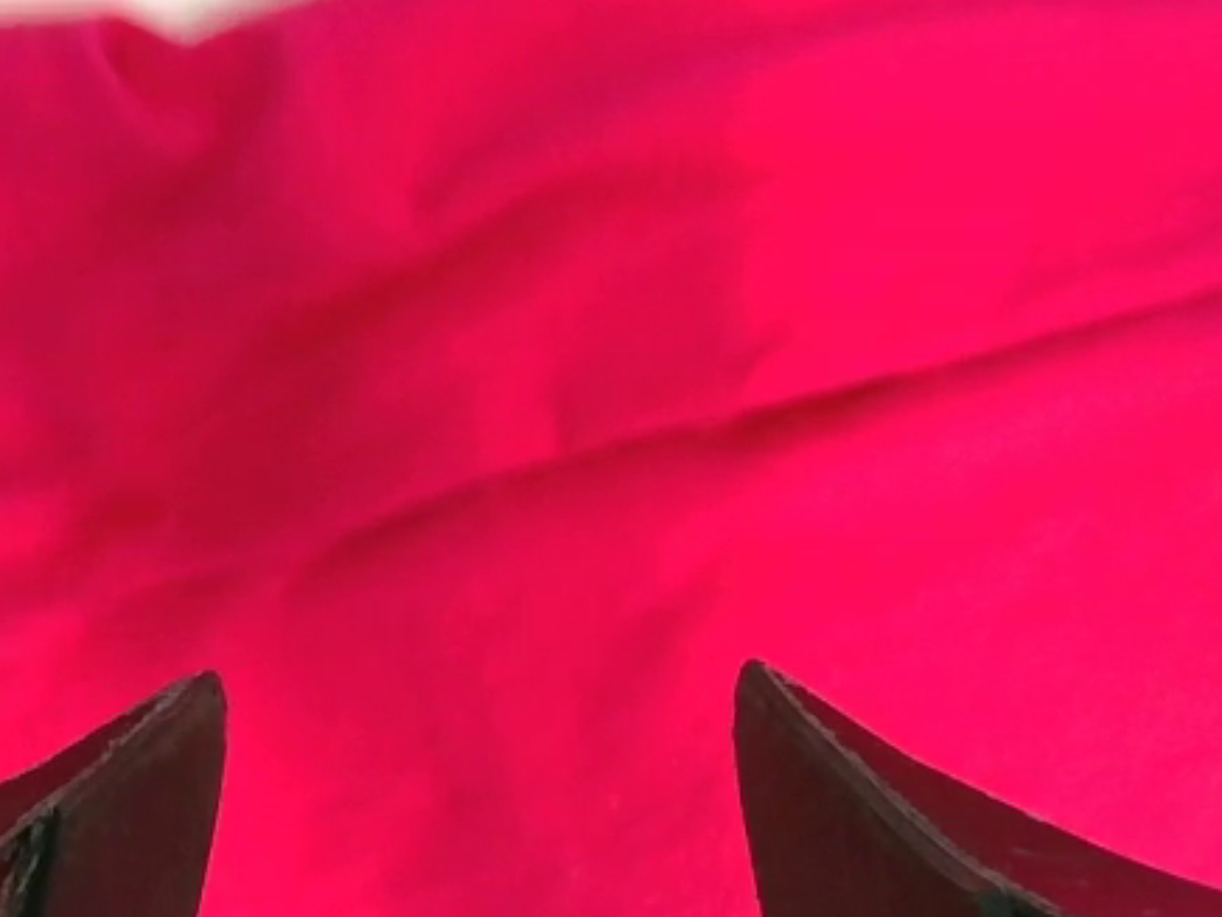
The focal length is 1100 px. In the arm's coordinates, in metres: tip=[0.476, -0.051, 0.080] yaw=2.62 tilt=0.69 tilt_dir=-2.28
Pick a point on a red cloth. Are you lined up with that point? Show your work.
Red cloth: pixel (836, 281)
Spot straight below the gripper: (429, 593)
Offset right in the image ≈ 0.076 m
Offset up in the image ≈ 0.057 m
Image right, in the arm's axes = (cos(yaw), sin(yaw)) = (cos(2.62), sin(2.62)) = (-0.867, 0.498)
Image up, in the arm's axes = (-sin(yaw), cos(yaw)) = (-0.498, -0.867)
Move = offset right × image right + offset up × image up = 0.076 × (-0.867, 0.498) + 0.057 × (-0.498, -0.867) = (-0.094, -0.012) m
Goal = tip + move = (0.476, -0.051) + (-0.094, -0.012) = (0.382, -0.063) m
Distance to move = √((-0.094)² + (-0.012)²) = 0.095 m
Lined up (within 0.02 m)? 0.095 ≥ 0.02, so no
